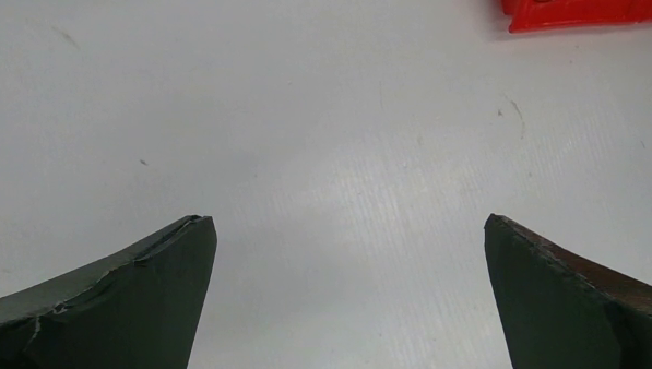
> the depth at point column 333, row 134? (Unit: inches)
15.7
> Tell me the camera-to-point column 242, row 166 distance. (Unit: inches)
15.5
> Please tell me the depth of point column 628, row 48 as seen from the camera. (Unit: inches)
16.6
